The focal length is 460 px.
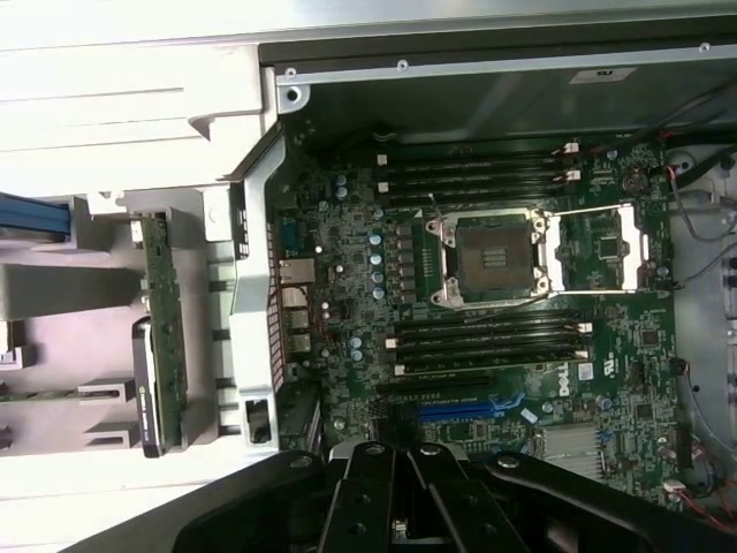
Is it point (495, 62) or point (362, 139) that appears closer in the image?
point (495, 62)

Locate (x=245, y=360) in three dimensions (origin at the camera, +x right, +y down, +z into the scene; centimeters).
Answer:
(-5.4, 3.5, 20.2)

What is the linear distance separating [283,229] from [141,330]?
12.0 centimetres

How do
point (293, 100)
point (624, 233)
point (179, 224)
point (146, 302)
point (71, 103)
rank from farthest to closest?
point (71, 103)
point (179, 224)
point (624, 233)
point (146, 302)
point (293, 100)

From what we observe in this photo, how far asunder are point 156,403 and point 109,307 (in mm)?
91

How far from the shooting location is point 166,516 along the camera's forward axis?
8.2 centimetres

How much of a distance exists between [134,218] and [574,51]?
26.0 cm

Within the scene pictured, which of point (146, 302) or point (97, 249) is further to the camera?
point (97, 249)

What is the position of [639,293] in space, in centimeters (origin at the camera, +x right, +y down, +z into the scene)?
(21.6, 0.9, 35.7)

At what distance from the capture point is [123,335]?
364 mm

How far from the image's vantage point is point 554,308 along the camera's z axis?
35.4 cm

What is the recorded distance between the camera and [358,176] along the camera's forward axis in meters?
0.349

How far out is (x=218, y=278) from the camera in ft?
1.211

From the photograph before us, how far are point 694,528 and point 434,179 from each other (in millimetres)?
298

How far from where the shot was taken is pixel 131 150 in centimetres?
36.6

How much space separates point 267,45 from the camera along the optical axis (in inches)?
7.79

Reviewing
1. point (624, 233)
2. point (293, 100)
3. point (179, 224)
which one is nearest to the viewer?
point (293, 100)

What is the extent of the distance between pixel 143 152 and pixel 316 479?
34.9 centimetres

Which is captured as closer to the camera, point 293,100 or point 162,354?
point 293,100

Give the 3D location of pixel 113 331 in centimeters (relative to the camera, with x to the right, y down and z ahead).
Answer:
(-20.5, 4.0, 36.4)

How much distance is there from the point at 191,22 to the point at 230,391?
0.301 m

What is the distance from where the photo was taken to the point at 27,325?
0.363 meters

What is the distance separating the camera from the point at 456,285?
0.351 m
